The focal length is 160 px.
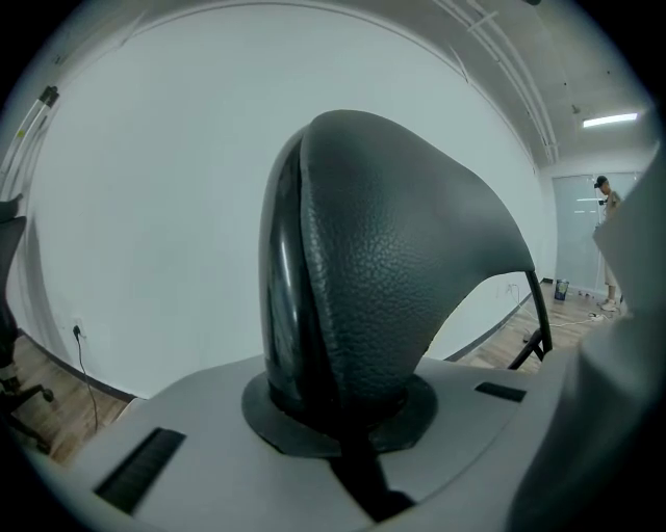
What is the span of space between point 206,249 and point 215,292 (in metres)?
0.107

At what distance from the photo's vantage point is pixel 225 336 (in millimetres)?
350

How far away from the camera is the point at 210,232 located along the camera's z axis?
31.7 centimetres

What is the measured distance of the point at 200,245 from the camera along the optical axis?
0.311 m

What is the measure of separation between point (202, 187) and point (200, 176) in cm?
3.1

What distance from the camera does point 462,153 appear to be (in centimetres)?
53.9

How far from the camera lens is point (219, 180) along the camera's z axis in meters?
0.302

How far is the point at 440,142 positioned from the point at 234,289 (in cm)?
91.6

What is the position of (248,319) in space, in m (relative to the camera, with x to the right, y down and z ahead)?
(-0.217, 0.143, 0.361)

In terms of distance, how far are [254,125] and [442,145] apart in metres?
0.710

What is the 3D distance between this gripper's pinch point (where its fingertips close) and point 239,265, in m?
0.335

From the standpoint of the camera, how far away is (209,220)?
31.2 centimetres

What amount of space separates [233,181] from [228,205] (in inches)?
2.34

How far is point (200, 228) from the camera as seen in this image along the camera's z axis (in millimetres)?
305

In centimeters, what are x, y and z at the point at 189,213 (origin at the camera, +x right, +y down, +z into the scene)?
(-34.2, -12.0, 28.8)

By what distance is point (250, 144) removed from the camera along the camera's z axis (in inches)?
12.17

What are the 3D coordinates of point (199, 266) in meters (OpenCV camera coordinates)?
(-0.327, 0.007, 0.316)

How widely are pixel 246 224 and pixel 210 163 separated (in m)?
0.186

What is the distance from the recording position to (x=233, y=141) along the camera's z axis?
11.59 inches

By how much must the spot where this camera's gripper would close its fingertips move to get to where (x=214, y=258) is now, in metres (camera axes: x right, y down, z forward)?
(-0.295, -0.067, 0.219)
